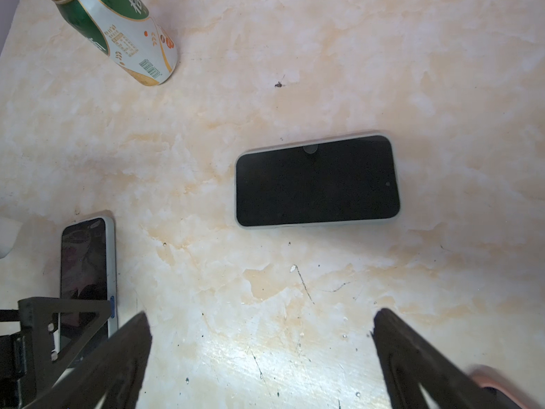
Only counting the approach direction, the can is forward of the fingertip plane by 7.7 inches.
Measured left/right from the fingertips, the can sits 5.7 inches left.
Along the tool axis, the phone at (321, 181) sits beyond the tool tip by 5.4 inches.
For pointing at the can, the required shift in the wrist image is up.
